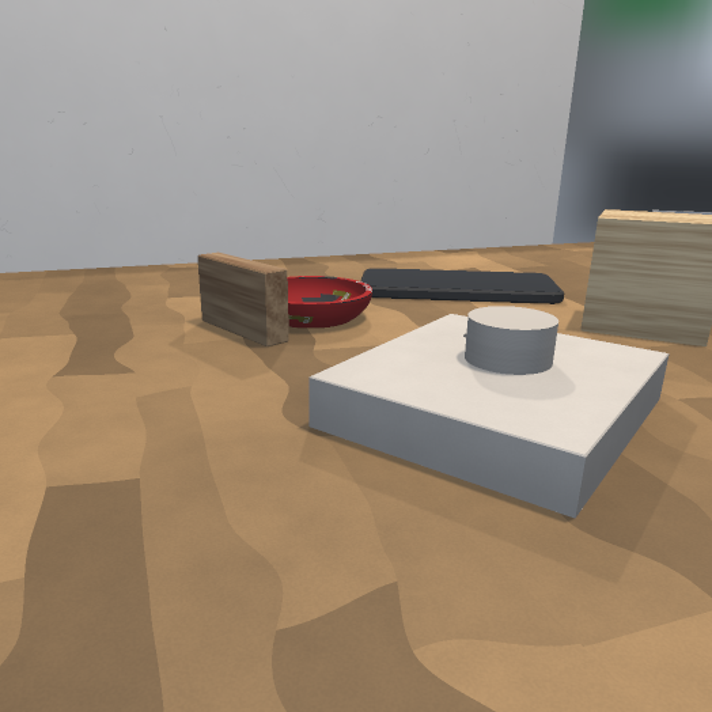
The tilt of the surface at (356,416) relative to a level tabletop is 90 deg.
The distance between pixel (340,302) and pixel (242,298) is 0.06 m.
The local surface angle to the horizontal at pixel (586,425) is 0 deg.
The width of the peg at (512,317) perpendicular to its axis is 0.03 m.
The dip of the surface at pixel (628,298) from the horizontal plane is 90 deg.
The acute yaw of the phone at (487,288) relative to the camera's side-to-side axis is 5 deg.
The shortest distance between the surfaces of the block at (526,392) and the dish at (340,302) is 0.06 m.
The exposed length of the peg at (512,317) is 0.02 m.
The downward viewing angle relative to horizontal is 19 deg.
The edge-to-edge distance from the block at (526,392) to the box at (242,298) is 0.08 m.
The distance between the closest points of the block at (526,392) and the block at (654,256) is 0.08 m.
